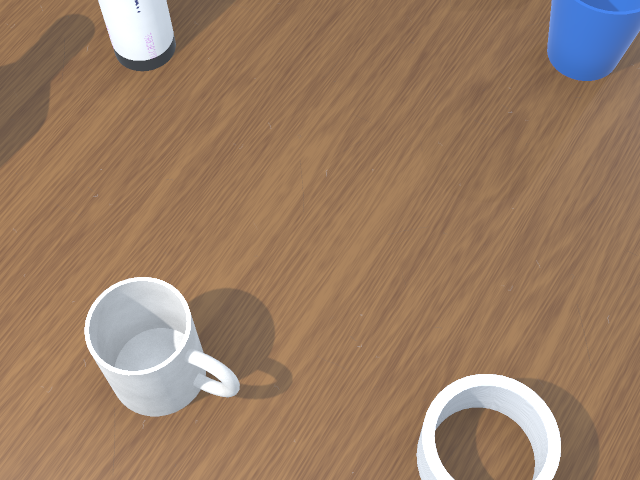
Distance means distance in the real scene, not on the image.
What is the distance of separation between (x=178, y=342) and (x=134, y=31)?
0.271 m

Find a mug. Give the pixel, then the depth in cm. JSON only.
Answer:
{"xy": [146, 339], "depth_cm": 72.4}

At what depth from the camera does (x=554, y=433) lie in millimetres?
641

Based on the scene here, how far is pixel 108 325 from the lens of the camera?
2.228 ft

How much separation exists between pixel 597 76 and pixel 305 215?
28.8cm

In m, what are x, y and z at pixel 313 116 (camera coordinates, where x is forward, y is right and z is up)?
(0.825, -0.006, 0.107)

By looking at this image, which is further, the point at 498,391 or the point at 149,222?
the point at 149,222

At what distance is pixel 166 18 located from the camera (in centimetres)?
81.9

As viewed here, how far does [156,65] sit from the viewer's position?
0.848 metres

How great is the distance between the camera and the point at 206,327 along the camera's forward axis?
73.2cm

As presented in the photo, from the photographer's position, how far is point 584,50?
79.7 cm

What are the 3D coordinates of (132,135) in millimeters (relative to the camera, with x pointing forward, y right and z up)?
(818, -161, 90)

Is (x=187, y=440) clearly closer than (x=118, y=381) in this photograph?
No

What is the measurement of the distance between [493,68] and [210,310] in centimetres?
33.5

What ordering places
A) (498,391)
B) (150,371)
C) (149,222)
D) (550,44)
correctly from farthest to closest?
(550,44) → (149,222) → (498,391) → (150,371)

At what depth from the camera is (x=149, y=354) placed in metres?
0.718

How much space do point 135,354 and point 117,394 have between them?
0.137 feet

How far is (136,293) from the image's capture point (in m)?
0.671
